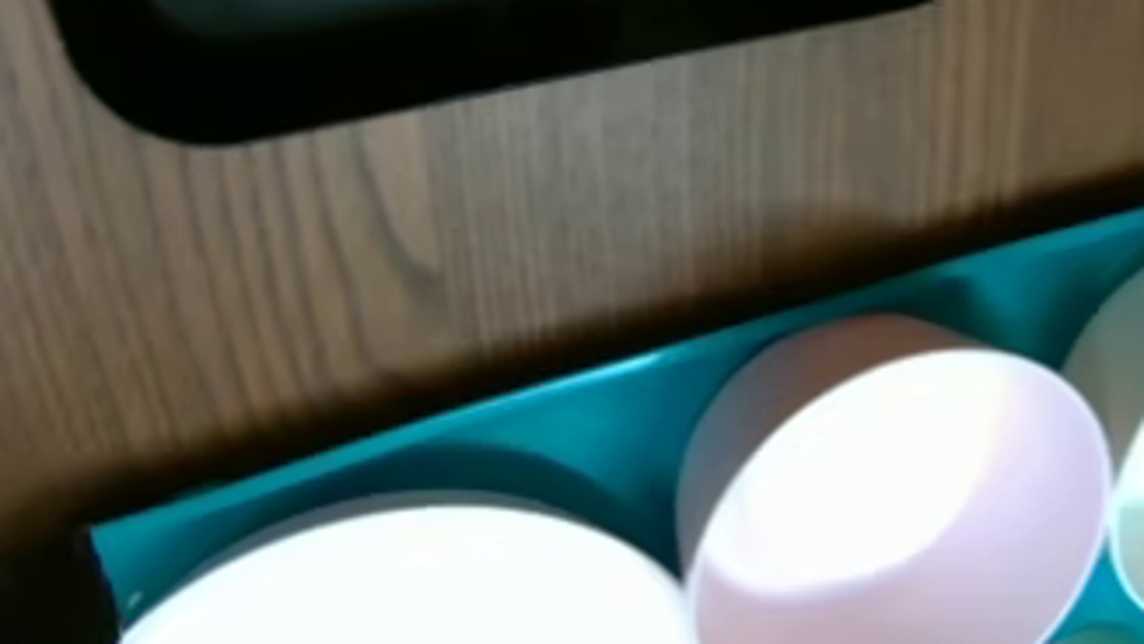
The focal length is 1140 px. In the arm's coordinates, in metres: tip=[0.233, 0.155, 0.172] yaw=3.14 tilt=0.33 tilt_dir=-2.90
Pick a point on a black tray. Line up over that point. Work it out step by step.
Black tray: pixel (327, 40)
Going straight down, the gripper lands at: (420, 98)
Gap right in the image ≈ -0.016 m
Gap up in the image ≈ 0.006 m
Image right, in the arm's axes = (cos(yaw), sin(yaw)) = (cos(3.14), sin(3.14)) = (-1.000, 0.002)
Image up, in the arm's axes = (-sin(yaw), cos(yaw)) = (-0.002, -1.000)
Move = gap right * image right + gap up * image up = -0.016 * (-1.000, 0.002) + 0.006 * (-0.002, -1.000) = (0.016, -0.006) m
Goal = tip + move = (0.233, 0.155) + (0.016, -0.006) = (0.249, 0.149) m
Length of the move = sqrt(0.016^2 + (-0.006)^2) = 0.017 m
Lined up already (within 0.02 m)? 0.017 < 0.02, so yes
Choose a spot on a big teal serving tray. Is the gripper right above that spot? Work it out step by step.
Big teal serving tray: pixel (575, 442)
Going straight down, the gripper lands at: (420, 98)
Gap right in the image ≈ 0.037 m
Gap up in the image ≈ -0.106 m
Image right, in the arm's axes = (cos(yaw), sin(yaw)) = (cos(3.14), sin(3.14)) = (-1.000, 0.002)
Image up, in the arm's axes = (-sin(yaw), cos(yaw)) = (-0.002, -1.000)
Move = gap right * image right + gap up * image up = 0.037 * (-1.000, 0.002) + (-0.106) * (-0.002, -1.000) = (-0.037, 0.106) m
Goal = tip + move = (0.233, 0.155) + (-0.037, 0.106) = (0.196, 0.261) m
Length of the move = sqrt((-0.037)^2 + 0.106^2) = 0.112 m
Lined up (within 0.02 m)? 0.112 >= 0.02, so no
